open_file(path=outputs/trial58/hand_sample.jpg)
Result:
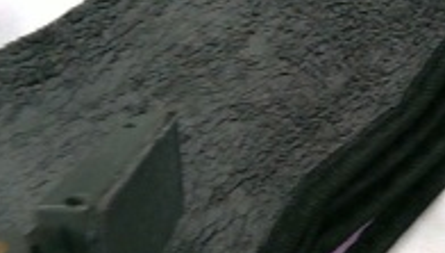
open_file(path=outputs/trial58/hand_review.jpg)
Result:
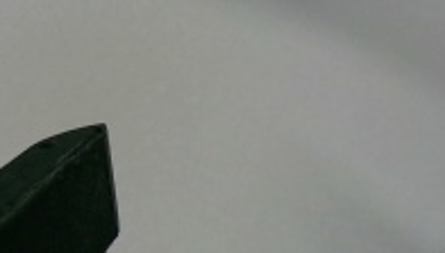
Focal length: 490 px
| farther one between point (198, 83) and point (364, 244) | Point (198, 83). |
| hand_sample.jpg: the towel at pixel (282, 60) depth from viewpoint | 15.9 cm. |
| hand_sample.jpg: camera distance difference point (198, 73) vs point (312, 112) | 2.4 cm. |
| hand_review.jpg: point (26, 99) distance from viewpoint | 25.5 cm. |
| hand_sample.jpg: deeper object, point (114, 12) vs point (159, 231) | Point (114, 12). |
